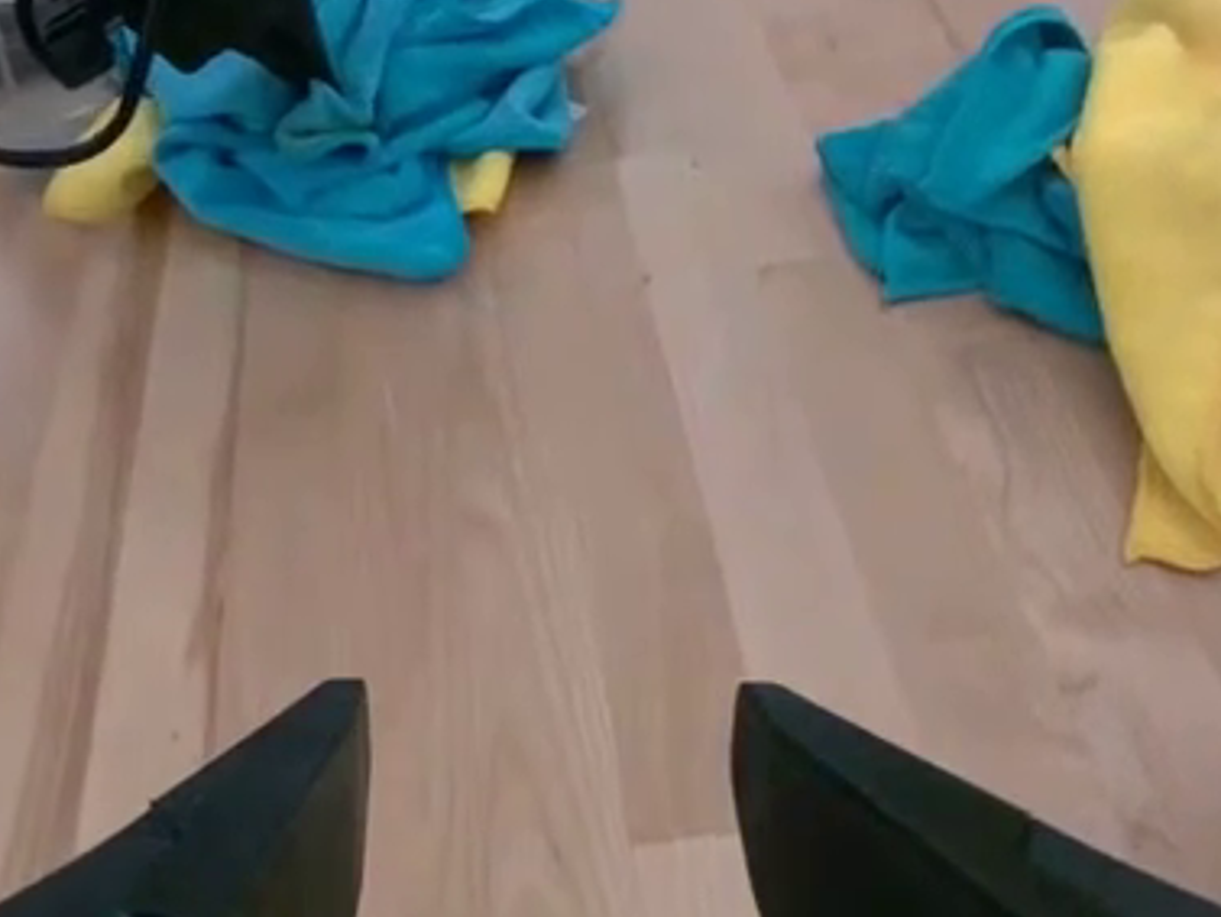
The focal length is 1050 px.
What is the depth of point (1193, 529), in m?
0.347
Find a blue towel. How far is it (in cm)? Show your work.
Location: (309, 173)
Endpoints: (166, 115), (571, 115)
Span in the image = 571 − 166 = 405 px
Physical span ≈ 20.5 cm
Depth = focal length × physical span ÷ span in the image = 1050 × 20.5 ÷ 405 = 53.1 cm
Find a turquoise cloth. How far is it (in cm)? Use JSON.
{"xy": [950, 192], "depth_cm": 41.6}
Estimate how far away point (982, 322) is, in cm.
42.4
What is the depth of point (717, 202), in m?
0.494
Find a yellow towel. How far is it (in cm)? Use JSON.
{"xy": [102, 189], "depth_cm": 54.8}
